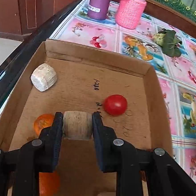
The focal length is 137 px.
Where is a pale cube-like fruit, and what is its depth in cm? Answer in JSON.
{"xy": [44, 77], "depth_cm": 18.5}
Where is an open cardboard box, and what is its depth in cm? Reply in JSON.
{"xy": [152, 86], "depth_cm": 21.7}
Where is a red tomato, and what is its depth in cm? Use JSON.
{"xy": [115, 105], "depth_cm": 17.7}
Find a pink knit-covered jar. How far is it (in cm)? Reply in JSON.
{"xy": [134, 1], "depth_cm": 31.8}
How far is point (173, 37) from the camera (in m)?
0.318
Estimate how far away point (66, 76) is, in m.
0.228
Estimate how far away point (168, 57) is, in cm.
33.3
